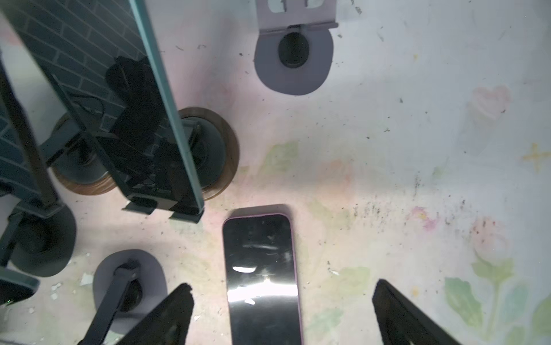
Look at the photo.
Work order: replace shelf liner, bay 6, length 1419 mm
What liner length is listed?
1419 mm
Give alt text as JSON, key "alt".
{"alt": "Overhead view of a phone on a pale floral surface beside a clear panel and round grey bases"}
Work out how far the purple-edged phone at 262,269 is from the camera's viewpoint. [centimeters]
~19.5 cm
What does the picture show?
A phone with a dark screen lies on a pale, flower-patterned surface near a clear panel and some round, dark grey bases.
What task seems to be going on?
A gripper seems to be about to pick up or move a phone on a table.
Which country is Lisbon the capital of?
Portugal
